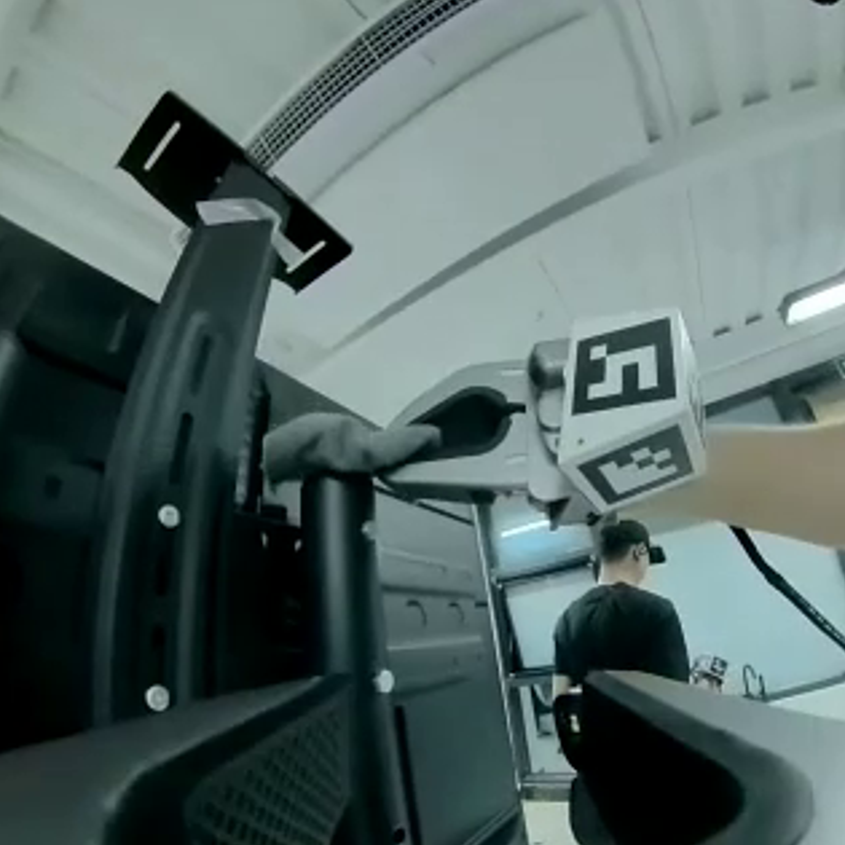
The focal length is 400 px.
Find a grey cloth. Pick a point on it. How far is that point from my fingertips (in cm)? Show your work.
Where the fingertips would meet: at (496, 671), depth ~ 11.0 cm
Grey cloth: at (312, 446), depth ~ 24.7 cm
Ahead = object depth - fingertip depth = 24.7 - 11.0 = 13.7 cm
Right of the fingertips ~ -10.7 cm
Down from the fingertips ~ -7.9 cm
Distance = sqrt(ahead**2 + right**2 + down**2) = sqrt(13.7**2 + (-10.7)**2 + (-7.9)**2) = 19.1 cm
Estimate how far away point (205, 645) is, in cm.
18.1
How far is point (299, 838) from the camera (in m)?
0.066
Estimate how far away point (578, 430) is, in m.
0.191
